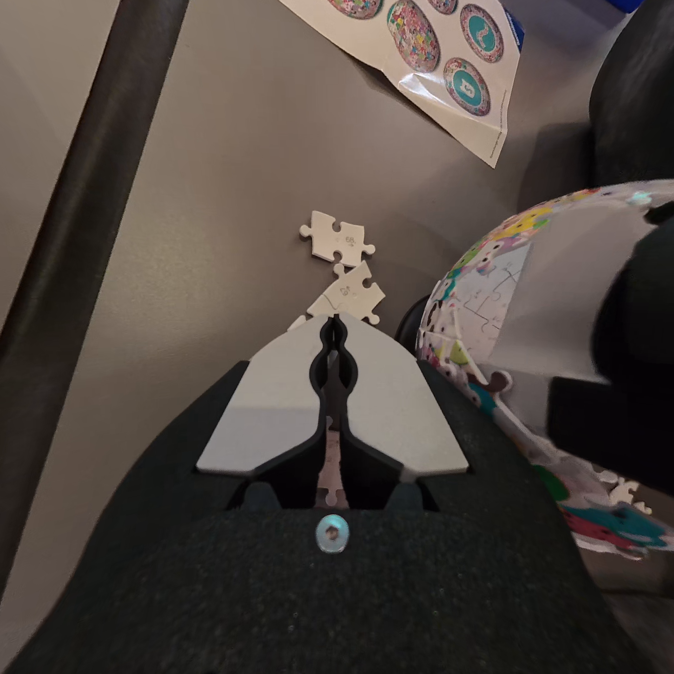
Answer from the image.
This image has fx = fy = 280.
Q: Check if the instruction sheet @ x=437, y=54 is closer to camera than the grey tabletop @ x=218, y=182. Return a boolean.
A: false
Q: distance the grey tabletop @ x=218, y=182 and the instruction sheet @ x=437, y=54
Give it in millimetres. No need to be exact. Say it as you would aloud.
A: one hundred eighty-nine millimetres
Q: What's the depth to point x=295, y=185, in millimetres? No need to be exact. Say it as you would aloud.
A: one hundred forty-nine millimetres
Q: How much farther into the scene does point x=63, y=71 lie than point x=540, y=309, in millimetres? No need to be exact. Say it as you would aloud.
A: forty-four millimetres
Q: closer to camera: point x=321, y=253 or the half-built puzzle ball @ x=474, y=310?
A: the half-built puzzle ball @ x=474, y=310
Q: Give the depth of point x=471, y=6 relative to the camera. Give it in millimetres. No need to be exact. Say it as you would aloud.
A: two hundred seventeen millimetres
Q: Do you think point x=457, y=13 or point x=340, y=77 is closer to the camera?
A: point x=340, y=77
